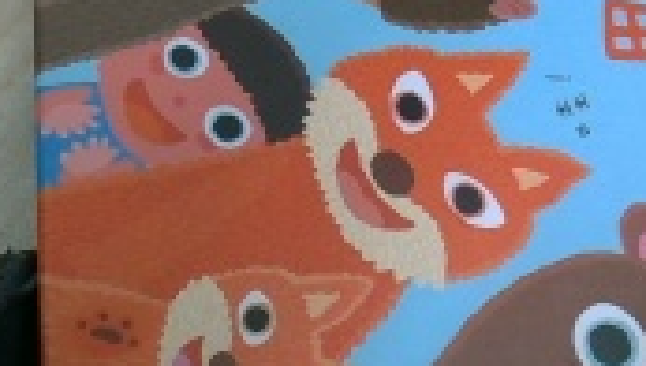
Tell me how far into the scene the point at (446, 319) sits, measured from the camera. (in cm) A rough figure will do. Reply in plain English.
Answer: The point at (446, 319) sits about 8 cm away.
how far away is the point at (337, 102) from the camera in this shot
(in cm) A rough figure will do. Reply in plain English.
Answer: Close to 9 cm.
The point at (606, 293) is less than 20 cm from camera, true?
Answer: yes
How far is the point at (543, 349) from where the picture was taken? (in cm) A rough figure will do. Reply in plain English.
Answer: Its depth is about 8 cm.
